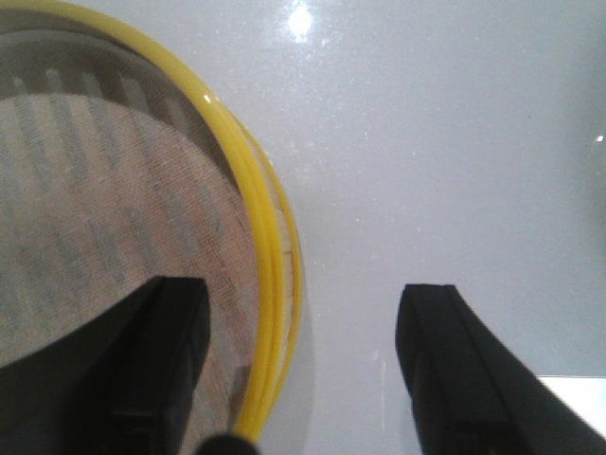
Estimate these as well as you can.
Prompt: Point <260, 341> closer than 8 inches to the lens? Yes or no?
Response: Yes

Prompt: Estimate depth: point <109, 114>.
Response: Around 8.1 inches

Prompt: Estimate the distance that separates point <591, 227> and point <116, 189>.
Response: Around 8.3 inches

Prompt: From the camera, how far is point <212, 354>?
Response: Around 7.5 inches

Prompt: Estimate the extra distance from the camera to point <351, 90> compared with point <251, 150>.
Response: Around 2.4 inches

